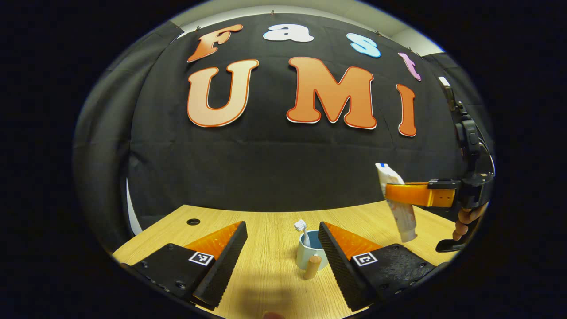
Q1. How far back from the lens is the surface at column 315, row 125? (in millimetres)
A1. About 507 millimetres

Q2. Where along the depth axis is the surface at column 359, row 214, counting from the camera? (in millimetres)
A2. About 519 millimetres

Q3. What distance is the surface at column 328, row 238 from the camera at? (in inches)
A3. About 4.2 inches

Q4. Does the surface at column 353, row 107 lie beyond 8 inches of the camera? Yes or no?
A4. Yes

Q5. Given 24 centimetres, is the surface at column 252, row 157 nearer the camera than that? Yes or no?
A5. No

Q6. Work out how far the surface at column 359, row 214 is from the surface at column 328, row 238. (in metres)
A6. About 0.538 metres

